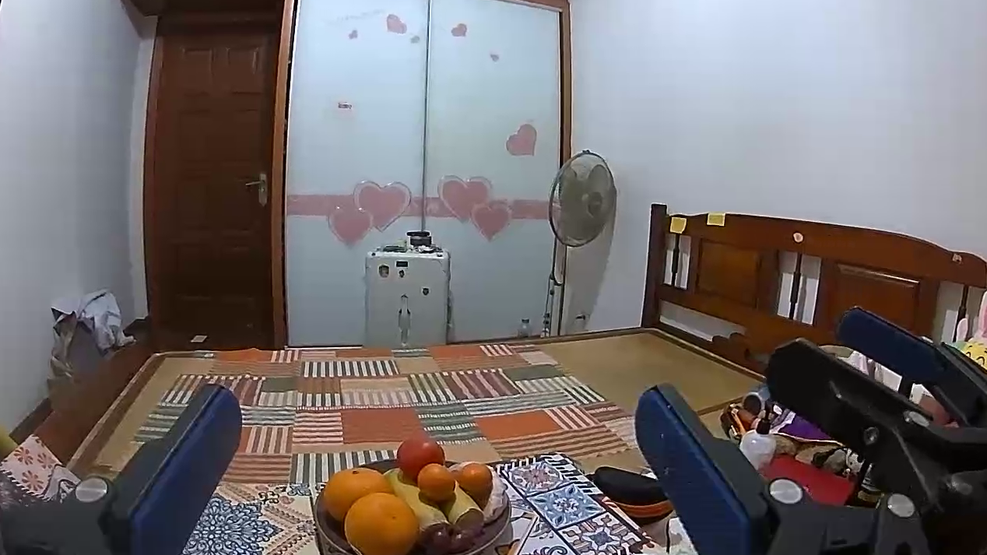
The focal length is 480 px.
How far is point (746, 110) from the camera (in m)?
1.362
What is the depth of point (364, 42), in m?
2.262
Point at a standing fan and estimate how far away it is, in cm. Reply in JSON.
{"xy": [584, 201], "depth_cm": 205.4}
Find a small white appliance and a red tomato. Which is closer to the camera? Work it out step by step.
Small white appliance: at (407, 295), depth ≈ 205.3 cm
Red tomato: at (422, 454), depth ≈ 44.9 cm
Comparison: 44.9 < 205.3
Closer: red tomato
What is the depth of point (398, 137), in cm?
235.8
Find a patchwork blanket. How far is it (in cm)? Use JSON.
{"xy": [424, 396], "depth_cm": 121.1}
